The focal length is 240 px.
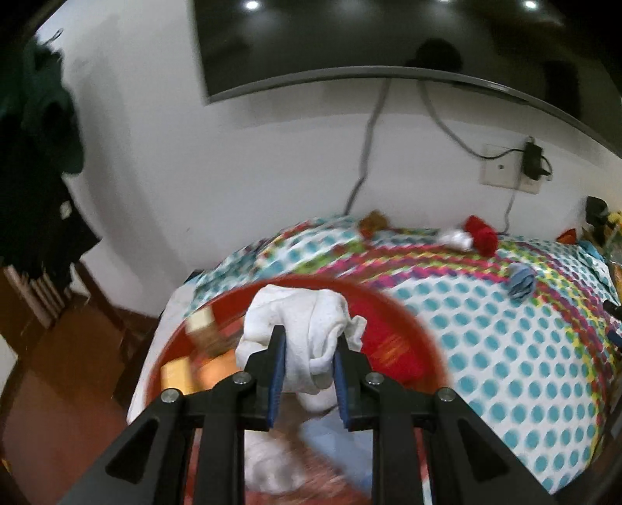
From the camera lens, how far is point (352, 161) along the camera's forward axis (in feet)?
1.41

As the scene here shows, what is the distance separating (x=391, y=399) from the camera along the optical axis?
0.06 meters

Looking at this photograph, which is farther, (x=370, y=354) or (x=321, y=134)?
(x=321, y=134)

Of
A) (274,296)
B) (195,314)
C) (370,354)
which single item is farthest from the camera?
(195,314)

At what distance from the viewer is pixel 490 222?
1.366 feet

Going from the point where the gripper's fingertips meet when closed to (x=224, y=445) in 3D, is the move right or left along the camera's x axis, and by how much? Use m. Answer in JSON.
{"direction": "left", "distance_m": 0.020}

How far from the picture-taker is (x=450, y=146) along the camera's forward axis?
0.35 meters

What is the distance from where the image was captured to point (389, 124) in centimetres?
36.4

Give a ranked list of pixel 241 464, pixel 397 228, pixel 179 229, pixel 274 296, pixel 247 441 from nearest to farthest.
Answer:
pixel 241 464 → pixel 274 296 → pixel 247 441 → pixel 397 228 → pixel 179 229

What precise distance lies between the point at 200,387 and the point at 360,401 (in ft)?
0.75

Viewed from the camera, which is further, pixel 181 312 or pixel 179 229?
pixel 179 229

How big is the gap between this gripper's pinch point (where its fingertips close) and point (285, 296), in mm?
22

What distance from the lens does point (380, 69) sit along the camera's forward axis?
9.27 inches

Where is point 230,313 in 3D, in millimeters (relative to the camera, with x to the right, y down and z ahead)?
(-111, 65, 333)

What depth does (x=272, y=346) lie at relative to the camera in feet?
0.32

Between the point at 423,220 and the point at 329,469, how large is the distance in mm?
479

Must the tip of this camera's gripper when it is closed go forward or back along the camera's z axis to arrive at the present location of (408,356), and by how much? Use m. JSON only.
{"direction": "forward", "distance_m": 0.073}

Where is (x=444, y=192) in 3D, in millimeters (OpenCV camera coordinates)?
(283, -156, 415)

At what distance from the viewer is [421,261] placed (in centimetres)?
38.7

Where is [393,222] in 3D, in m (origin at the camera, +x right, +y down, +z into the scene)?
(0.188, -0.100, 0.490)

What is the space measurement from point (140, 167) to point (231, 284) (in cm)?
45.0

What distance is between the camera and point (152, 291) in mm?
922

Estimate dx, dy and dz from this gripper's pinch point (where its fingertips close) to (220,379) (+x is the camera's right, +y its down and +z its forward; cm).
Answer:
(-8.6, 7.7, 8.1)

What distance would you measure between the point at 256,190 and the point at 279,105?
0.20 meters

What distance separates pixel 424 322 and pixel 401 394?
0.853ft

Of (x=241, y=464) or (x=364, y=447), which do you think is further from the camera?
(x=364, y=447)

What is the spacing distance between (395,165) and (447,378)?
384 millimetres
